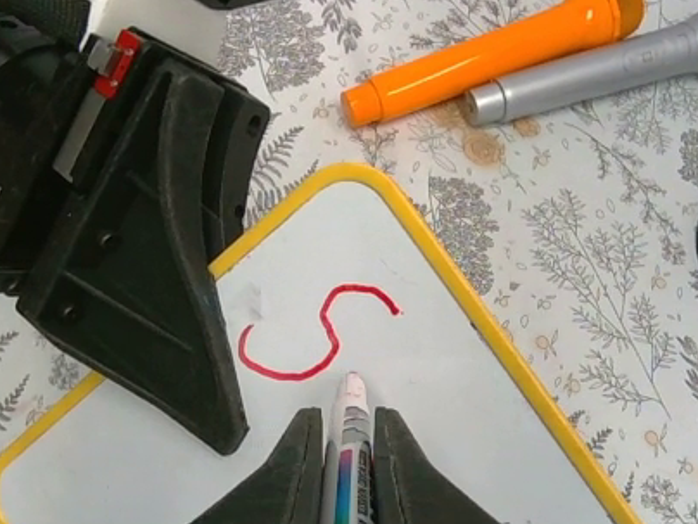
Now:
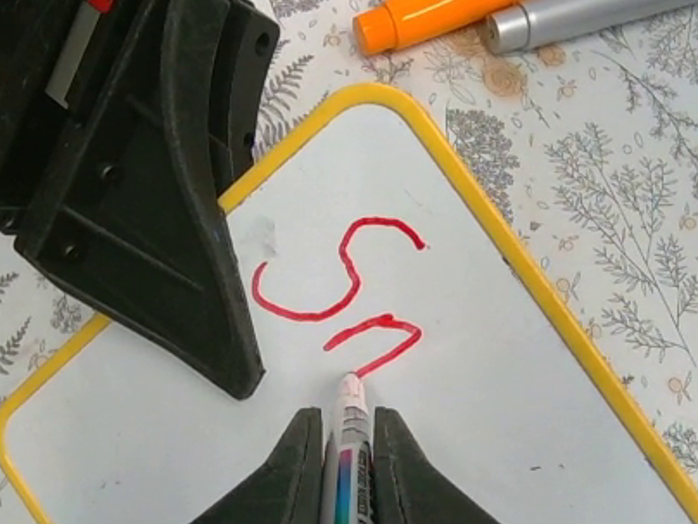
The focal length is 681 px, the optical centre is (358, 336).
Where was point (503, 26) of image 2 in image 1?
[481, 101]
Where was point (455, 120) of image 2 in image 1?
[437, 186]
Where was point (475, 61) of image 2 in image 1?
[456, 132]
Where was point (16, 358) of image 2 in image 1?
[13, 414]
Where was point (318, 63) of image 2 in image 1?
[308, 133]
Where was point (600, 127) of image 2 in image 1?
[573, 193]
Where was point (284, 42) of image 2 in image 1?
[276, 114]
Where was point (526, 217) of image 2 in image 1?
[505, 277]
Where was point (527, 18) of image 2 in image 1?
[503, 93]
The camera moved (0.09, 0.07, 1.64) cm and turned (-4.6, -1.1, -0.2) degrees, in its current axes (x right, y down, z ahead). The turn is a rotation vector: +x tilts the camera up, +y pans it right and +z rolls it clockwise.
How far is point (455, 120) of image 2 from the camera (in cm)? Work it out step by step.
Match in image 1: (437, 186)
Lens distortion: small
With the camera's turn undone = (437, 186) rotated by (4.6, 1.1, 0.2) degrees = (453, 127)
Shift in y = 127 − 120 = 7 px, too small to triangulate
Estimated depth ≈ 43.9 cm
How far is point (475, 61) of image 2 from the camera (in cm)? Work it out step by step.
Match in image 1: (456, 132)
Lens distortion: small
With the camera's turn undone = (456, 132) rotated by (4.6, 1.1, 0.2) degrees = (473, 70)
Shift in y = 70 − 61 = 9 px, too small to triangulate
Estimated depth ≈ 45.1 cm
